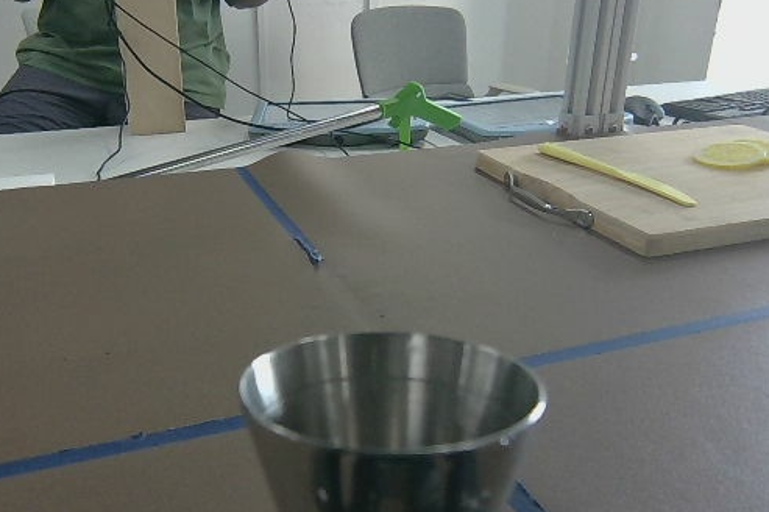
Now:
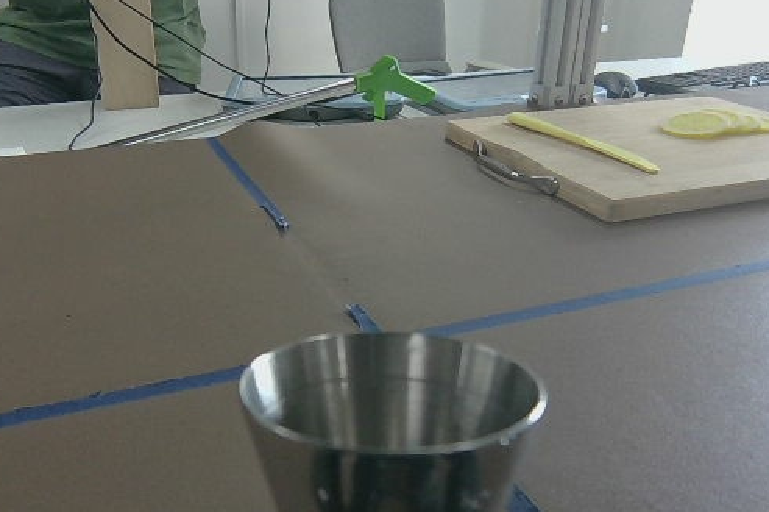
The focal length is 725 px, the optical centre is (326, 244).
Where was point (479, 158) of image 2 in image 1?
[511, 189]
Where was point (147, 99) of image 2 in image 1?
[173, 124]
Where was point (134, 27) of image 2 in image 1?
[161, 53]
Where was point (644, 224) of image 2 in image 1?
[683, 258]
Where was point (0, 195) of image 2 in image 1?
[36, 227]
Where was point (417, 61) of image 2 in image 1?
[439, 85]
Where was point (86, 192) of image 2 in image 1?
[120, 224]
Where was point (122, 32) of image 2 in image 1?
[149, 58]
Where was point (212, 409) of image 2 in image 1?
[255, 452]
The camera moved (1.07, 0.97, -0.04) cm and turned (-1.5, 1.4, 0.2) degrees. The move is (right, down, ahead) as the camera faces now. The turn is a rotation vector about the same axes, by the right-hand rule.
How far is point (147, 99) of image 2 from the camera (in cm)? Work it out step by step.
Match in image 1: (173, 124)
Lens distortion: small
Without the rotation = (173, 124) rotated by (1.5, -1.4, -0.2) degrees = (153, 104)
Disparity in x = 153 − 147 = 6 px, too small to triangulate
Depth ≈ 123.7 cm
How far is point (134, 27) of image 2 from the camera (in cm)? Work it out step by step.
Match in image 1: (161, 53)
Lens distortion: small
Without the rotation = (161, 53) rotated by (1.5, -1.4, -0.2) degrees = (140, 32)
Disparity in x = 140 − 134 = 6 px, too small to triangulate
Depth ≈ 119.3 cm
